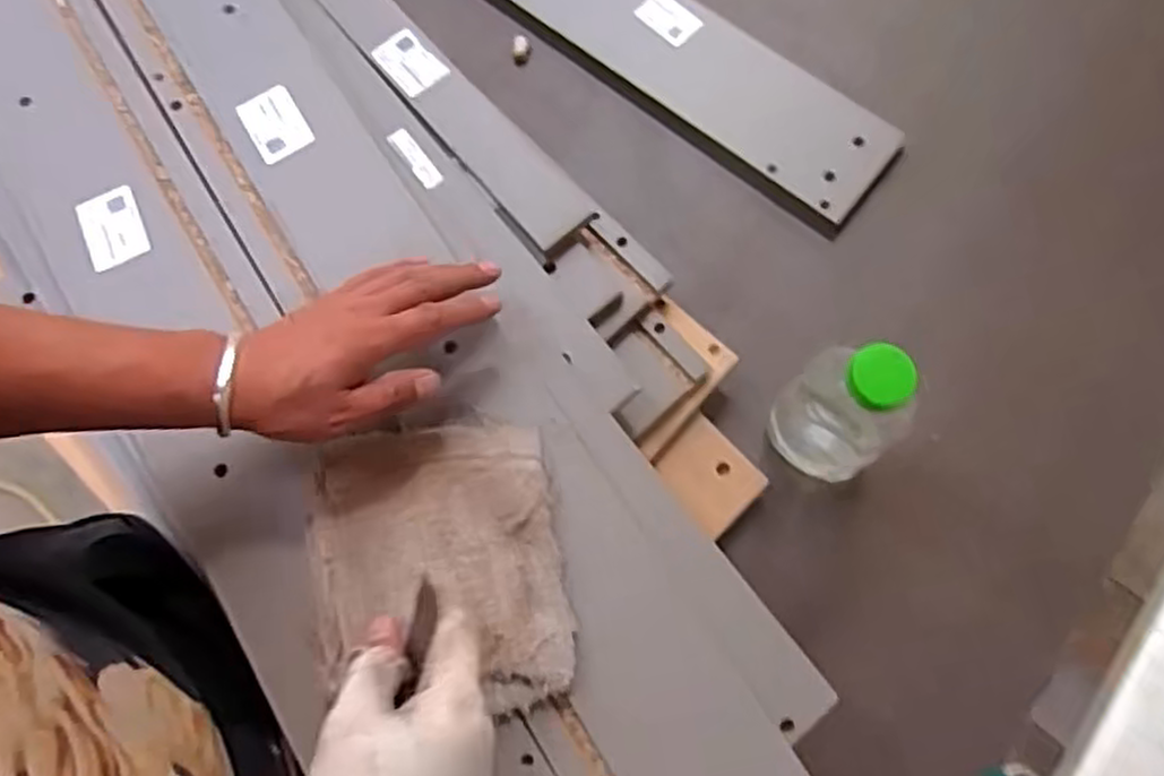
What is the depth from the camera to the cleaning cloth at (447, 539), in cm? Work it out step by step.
Edge pixels: (495, 423), (495, 715)
True size across the view ~ 18.1 cm
Size in the image = 715 - 423 = 292 px
Focal length ~ 820 px
Depth = focal length * true size / size in the image = 820 * 18.1 / 292 = 50.8 cm
